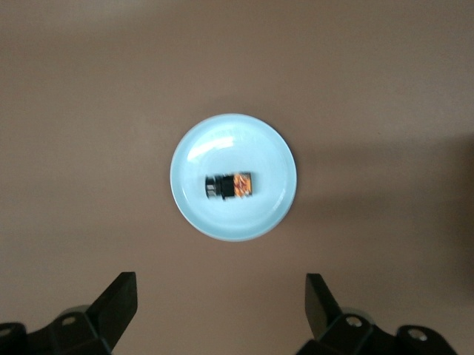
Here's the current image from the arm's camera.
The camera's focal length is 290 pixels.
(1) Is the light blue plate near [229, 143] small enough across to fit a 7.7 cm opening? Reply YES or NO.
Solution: NO
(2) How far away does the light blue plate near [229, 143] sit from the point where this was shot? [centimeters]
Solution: Estimated at 43 cm.
